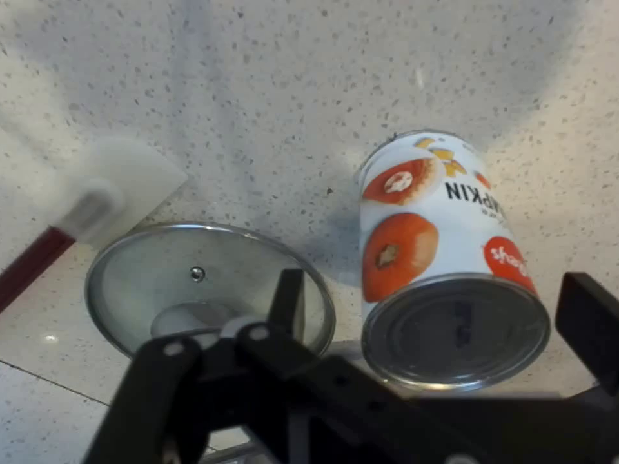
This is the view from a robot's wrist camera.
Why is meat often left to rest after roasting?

So it keeps more of its juices

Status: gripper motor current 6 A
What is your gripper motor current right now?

My gripper motor current is 6 A.

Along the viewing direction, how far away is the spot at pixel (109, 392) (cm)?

43.9

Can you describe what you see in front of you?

I see a speckled, light-coloured surface with a labelled can, a round glass lid with a metal rim, and a spatula on it. Parts of my black gripper are visible along the bottom and right side of the view.

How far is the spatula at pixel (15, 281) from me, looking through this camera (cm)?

33.6

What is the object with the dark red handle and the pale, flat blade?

A spatula

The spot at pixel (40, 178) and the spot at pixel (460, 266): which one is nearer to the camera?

spot at pixel (460, 266)

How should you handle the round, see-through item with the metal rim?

Gently, since glass can break

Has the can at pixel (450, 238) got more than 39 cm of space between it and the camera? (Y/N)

N

